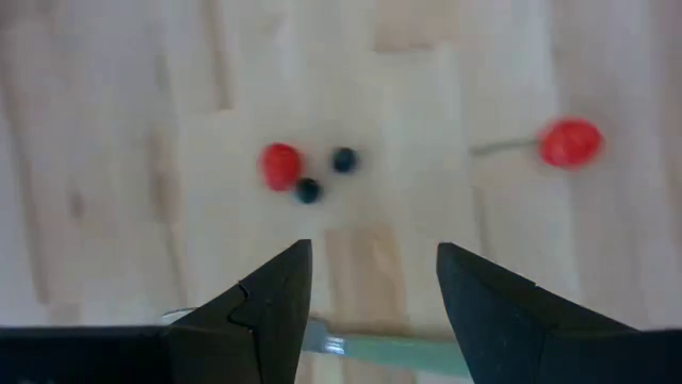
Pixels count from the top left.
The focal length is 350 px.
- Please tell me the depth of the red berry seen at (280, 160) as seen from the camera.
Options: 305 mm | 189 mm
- 189 mm
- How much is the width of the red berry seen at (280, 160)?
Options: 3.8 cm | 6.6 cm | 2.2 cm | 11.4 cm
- 2.2 cm
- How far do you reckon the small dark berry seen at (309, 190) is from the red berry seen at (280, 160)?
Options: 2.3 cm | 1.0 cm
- 2.3 cm
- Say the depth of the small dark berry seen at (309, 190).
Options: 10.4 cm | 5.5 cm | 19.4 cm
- 19.4 cm
